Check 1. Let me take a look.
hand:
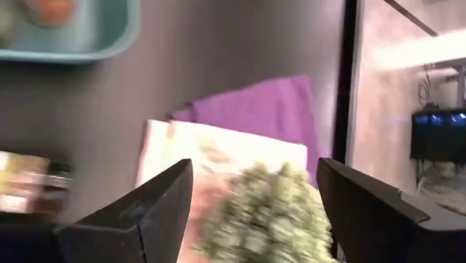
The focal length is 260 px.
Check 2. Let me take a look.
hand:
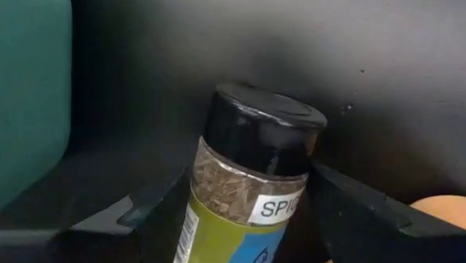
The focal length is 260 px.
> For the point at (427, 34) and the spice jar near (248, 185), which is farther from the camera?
The point at (427, 34).
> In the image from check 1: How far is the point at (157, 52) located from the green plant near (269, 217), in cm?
It's about 21.3 centimetres.
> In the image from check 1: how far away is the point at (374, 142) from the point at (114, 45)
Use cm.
Straight line: 240.0 centimetres.
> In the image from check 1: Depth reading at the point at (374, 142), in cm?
Maybe 221.8 centimetres.
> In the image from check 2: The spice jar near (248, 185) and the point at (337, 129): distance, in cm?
That's roughly 6.1 centimetres.
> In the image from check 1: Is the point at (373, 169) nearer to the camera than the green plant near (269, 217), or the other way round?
Going with the green plant near (269, 217).
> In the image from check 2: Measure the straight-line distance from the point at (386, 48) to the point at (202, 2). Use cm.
Close to 8.1 centimetres.
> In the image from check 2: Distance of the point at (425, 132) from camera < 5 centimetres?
nope
